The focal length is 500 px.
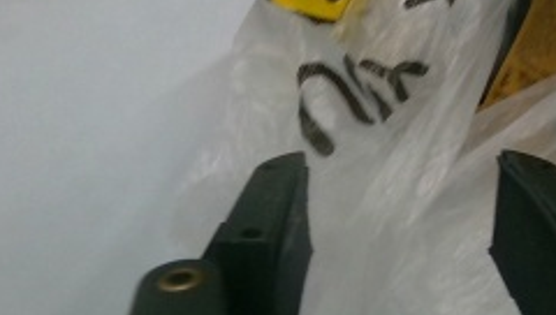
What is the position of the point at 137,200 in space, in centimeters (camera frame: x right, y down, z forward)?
(-5.7, 1.8, 21.9)

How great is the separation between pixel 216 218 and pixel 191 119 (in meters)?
0.060

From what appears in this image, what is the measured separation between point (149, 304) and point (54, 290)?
0.145 m

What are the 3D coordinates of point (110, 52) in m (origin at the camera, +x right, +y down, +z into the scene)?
(-0.087, -0.055, 0.280)

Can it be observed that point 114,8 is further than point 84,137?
Yes

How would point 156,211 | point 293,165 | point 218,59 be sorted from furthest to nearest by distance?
point 218,59 → point 156,211 → point 293,165

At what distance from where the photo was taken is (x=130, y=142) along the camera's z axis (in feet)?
0.786

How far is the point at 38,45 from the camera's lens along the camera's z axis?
28.4 cm

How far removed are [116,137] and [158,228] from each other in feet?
0.179

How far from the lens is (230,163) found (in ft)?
0.743

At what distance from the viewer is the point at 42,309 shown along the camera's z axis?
0.622 ft

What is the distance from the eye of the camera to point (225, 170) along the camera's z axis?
0.225 meters

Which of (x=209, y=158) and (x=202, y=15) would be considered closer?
(x=209, y=158)

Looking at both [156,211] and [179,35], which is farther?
[179,35]

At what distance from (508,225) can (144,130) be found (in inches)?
7.38

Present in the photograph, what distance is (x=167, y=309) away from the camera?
66 mm

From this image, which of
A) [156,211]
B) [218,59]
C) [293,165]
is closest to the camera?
[293,165]

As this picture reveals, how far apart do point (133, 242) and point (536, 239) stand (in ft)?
0.535

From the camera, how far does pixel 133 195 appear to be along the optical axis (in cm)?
22.0

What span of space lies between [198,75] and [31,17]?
10.4 cm

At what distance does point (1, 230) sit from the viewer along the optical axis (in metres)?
0.211

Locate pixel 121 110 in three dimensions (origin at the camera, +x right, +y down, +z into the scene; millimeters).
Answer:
(-73, -23, 253)

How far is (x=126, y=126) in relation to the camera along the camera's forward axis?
0.246 m
